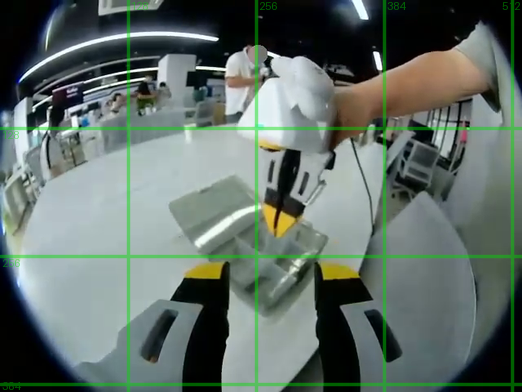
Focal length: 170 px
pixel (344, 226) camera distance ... 37 centimetres
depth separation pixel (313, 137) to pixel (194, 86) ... 296 centimetres
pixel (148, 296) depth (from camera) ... 18 centimetres
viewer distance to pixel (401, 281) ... 17 centimetres
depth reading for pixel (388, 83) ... 14 centimetres
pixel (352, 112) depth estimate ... 15 centimetres
